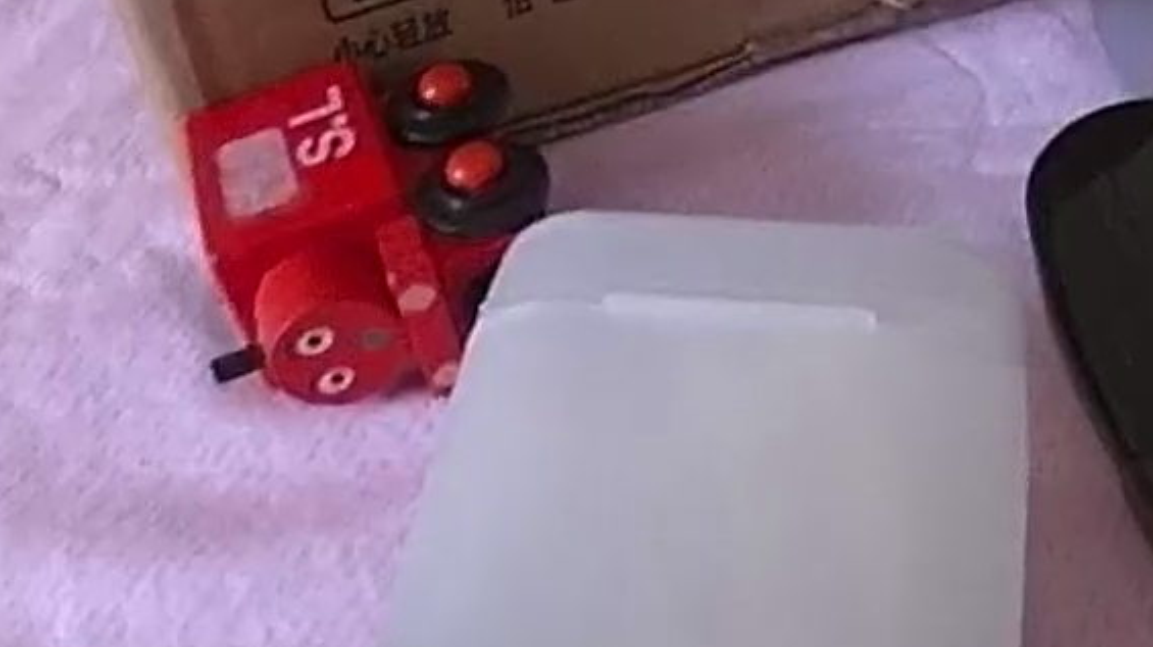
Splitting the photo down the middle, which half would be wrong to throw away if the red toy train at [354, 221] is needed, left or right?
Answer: Left.
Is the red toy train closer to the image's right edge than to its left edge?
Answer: No.
